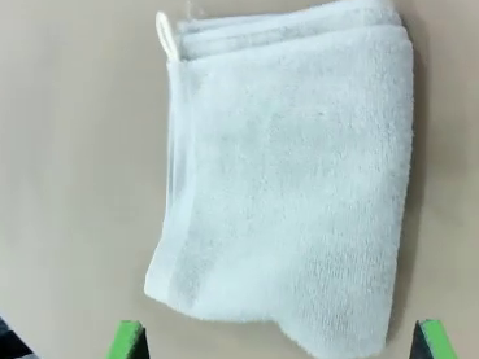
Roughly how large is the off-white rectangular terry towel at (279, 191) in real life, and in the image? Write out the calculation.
Physical size: about 17.6 cm
Edges: (270, 320), (293, 13)
Apparent size = sqrt((293 - 270)^2 + (320 - 13)^2) = 308 px
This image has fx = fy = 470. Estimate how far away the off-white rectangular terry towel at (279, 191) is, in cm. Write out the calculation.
Distance from the camera = focal length * physical size / apparent size = 470 * 17.6 / 308 = 26.9 cm
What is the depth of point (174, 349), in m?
0.362
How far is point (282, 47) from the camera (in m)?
0.251
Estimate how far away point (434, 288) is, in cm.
22.8
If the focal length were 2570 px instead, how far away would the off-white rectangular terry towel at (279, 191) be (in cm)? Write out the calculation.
Distance from the camera = focal length * physical size / apparent size = 2570 * 17.6 / 308 = 146.9 cm
